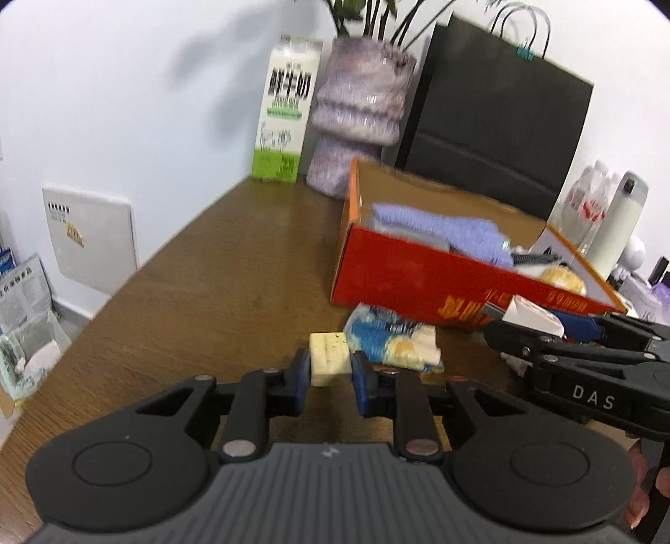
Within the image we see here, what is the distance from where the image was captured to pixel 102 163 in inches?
23.15

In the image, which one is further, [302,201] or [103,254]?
[103,254]

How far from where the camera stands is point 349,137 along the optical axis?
395 millimetres

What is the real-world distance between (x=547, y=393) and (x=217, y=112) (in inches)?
24.93

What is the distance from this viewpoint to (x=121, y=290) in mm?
209

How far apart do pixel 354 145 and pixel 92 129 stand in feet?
2.177

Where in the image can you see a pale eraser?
[330,358]

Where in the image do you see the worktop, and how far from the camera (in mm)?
[235, 268], 266 mm

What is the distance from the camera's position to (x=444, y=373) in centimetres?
21.4

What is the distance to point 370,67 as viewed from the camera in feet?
1.112

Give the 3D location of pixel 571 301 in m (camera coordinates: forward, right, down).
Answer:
(0.225, 0.220, 0.019)

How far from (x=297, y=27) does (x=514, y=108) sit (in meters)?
0.382

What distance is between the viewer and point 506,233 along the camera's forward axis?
0.432 m

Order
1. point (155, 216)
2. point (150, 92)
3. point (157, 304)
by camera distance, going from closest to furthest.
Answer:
point (157, 304), point (150, 92), point (155, 216)

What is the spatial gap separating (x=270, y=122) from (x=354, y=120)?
0.422 ft

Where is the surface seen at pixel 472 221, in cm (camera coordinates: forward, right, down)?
(31.5, 15.5, -6.5)

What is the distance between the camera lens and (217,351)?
18.9 cm

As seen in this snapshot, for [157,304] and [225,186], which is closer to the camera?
[157,304]

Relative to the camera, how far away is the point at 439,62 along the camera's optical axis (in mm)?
336
